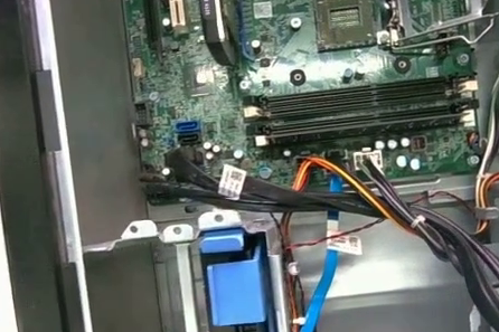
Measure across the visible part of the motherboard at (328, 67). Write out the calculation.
True span ≈ 24.6 cm
Edge pixels: (131, 67), (473, 67)
Apparent span = 473 − 131 = 342 px
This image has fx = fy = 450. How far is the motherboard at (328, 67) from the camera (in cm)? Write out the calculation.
Depth = focal length × true span / apparent span = 450 × 24.6 / 342 = 32.4 cm
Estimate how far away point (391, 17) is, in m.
0.32
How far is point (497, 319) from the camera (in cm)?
21.7
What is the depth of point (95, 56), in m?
0.25
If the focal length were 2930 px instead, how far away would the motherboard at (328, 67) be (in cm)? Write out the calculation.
Depth = focal length × true span / apparent span = 2930 × 24.6 / 342 = 210.8 cm
